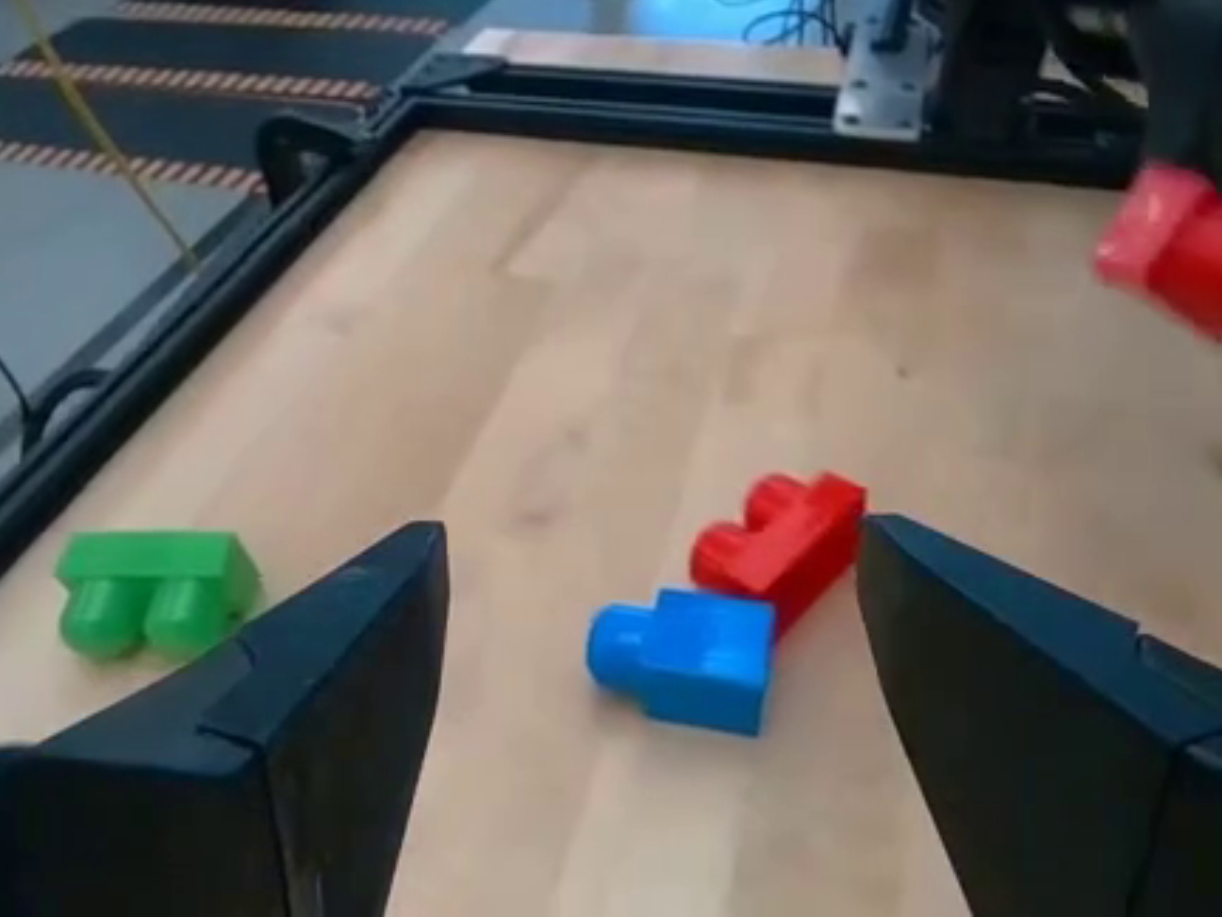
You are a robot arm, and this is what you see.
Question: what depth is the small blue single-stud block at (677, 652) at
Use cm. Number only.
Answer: 28.9

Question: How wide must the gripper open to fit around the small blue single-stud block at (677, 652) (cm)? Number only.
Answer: 5.8

